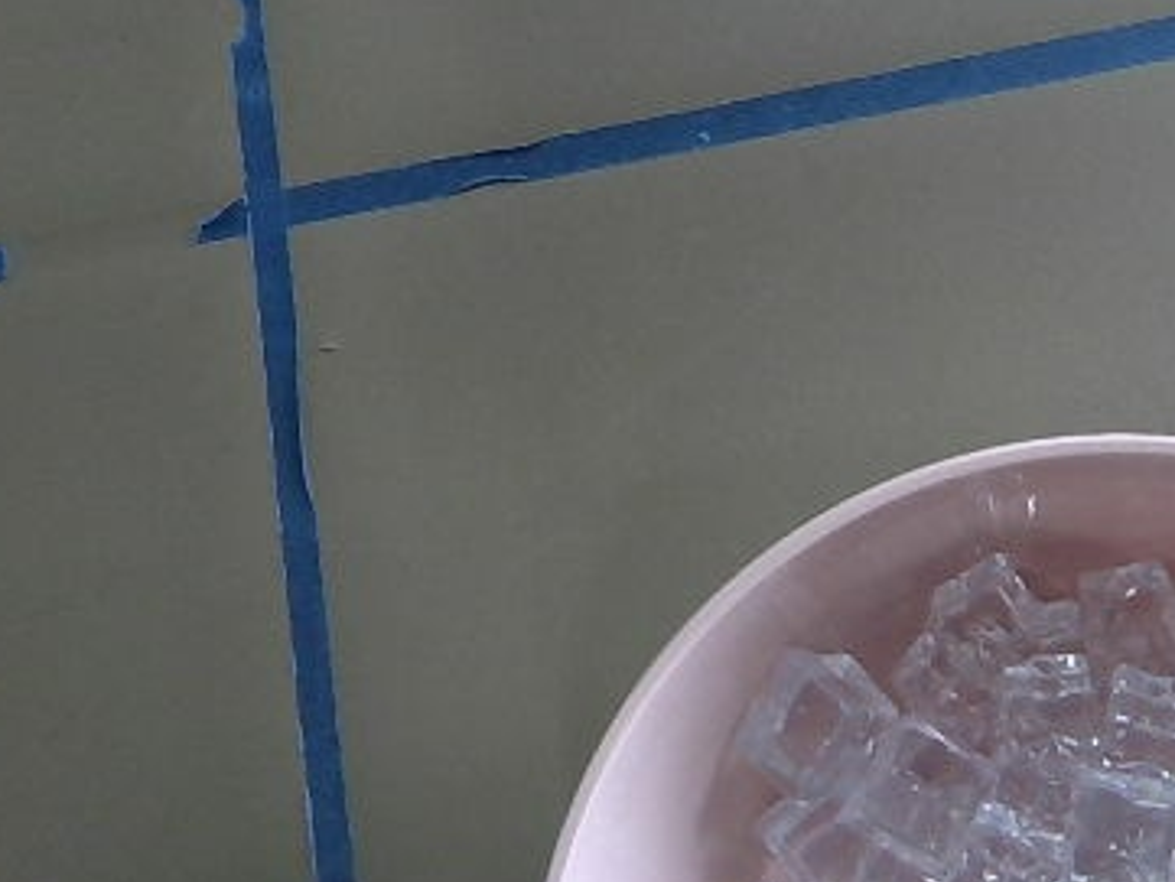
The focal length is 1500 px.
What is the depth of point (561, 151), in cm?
37.6
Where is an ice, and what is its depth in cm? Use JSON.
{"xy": [821, 711], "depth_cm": 31.1}
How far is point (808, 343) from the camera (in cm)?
36.3
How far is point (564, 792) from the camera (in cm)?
35.8
